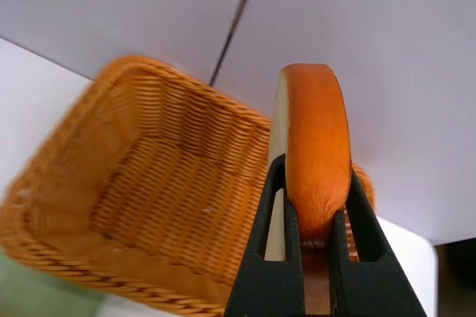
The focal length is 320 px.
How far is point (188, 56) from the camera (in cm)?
29.0
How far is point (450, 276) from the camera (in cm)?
153.6
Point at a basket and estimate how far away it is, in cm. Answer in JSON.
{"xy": [127, 213], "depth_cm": 31.0}
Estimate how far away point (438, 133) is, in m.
0.294
